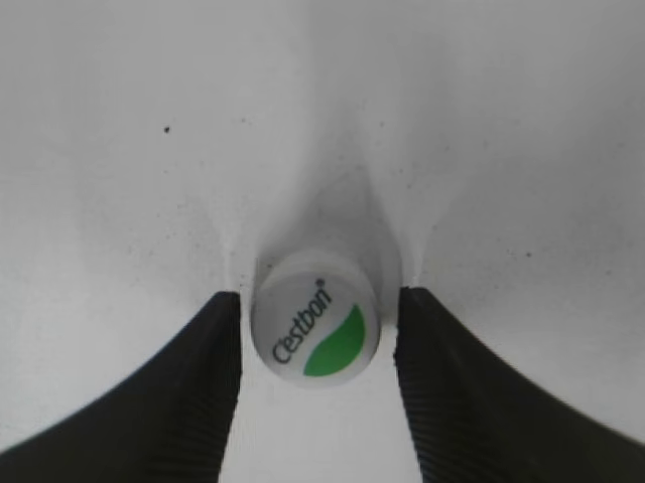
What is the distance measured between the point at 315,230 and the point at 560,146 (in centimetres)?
5.7

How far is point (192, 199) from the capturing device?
0.382 feet

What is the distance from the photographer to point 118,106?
0.367 feet

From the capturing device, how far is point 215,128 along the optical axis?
11.2 centimetres

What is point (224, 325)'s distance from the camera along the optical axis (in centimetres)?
10.1

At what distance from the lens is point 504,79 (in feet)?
0.343

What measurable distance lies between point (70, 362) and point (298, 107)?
0.090m

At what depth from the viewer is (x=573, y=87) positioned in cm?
10.4

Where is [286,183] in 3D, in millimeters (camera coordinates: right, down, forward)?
(-9, -9, 114)

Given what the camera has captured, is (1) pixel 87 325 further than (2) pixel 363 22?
Yes

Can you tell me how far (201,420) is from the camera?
8.6 centimetres

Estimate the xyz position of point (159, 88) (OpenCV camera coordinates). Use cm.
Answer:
(-3.7, -3.0, 11.0)

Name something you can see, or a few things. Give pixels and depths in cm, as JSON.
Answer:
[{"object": "cap", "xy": [315, 326], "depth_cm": 11.1}]

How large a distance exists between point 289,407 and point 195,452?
51mm

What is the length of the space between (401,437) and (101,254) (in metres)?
0.089

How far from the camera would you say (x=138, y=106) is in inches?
4.39

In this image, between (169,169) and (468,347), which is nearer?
(468,347)

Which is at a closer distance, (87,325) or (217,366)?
(217,366)
